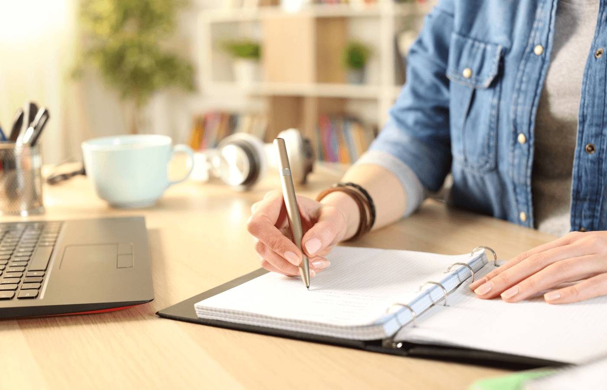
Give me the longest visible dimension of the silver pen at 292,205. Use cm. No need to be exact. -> approximately 13 cm
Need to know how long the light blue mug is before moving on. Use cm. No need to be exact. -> approximately 13 cm
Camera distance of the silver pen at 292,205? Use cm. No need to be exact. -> approximately 64 cm
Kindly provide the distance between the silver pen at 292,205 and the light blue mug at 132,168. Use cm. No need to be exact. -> approximately 32 cm
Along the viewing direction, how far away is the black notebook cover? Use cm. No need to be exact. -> approximately 52 cm
